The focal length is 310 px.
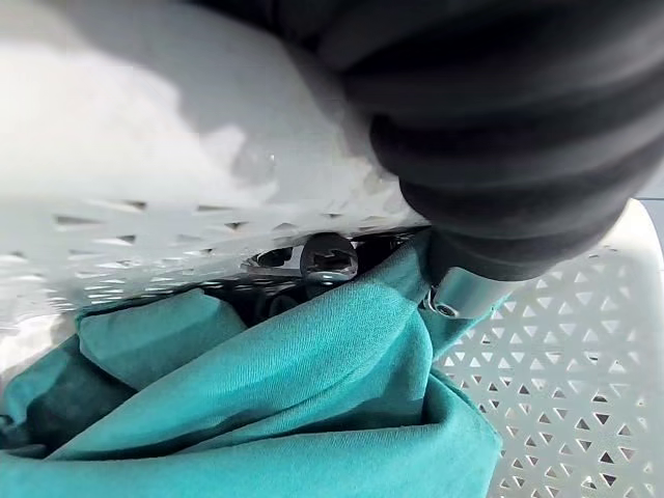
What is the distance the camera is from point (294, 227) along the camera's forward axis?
74mm

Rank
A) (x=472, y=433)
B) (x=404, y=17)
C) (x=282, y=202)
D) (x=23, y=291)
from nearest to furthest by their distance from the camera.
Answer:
(x=404, y=17) < (x=282, y=202) < (x=23, y=291) < (x=472, y=433)

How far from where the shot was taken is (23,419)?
12.0 centimetres

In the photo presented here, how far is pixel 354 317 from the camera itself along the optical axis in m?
0.09

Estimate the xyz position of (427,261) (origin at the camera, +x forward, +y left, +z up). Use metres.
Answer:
(0.096, -0.027, -0.001)

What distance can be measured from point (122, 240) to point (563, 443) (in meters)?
0.20

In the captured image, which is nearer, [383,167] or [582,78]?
[582,78]

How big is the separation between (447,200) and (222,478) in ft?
0.29

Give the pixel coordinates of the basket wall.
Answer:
(565, 363)

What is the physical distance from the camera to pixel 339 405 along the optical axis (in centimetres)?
9.7

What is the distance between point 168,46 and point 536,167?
0.170 ft

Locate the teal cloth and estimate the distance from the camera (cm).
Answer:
(312, 406), 9.3 cm

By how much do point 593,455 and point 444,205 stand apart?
16.1 centimetres

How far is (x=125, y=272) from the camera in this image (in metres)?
0.09

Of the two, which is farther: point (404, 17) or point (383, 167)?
point (383, 167)

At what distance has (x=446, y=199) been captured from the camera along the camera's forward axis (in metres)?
0.06

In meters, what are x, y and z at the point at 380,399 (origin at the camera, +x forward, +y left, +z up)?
(0.102, -0.013, -0.046)

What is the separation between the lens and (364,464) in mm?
90

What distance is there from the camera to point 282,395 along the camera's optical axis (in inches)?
3.61
